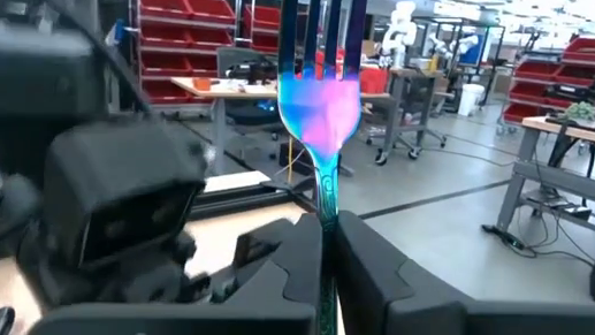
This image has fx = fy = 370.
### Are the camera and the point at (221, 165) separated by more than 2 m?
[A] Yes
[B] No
[A] Yes

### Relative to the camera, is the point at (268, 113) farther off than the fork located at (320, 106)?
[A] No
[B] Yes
[B] Yes

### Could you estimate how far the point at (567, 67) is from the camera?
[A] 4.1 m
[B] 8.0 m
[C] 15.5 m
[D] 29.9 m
[A] 4.1 m

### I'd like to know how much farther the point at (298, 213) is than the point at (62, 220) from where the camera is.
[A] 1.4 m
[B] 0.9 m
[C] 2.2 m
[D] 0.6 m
[D] 0.6 m

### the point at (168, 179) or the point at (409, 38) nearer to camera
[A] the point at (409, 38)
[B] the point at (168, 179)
[B] the point at (168, 179)

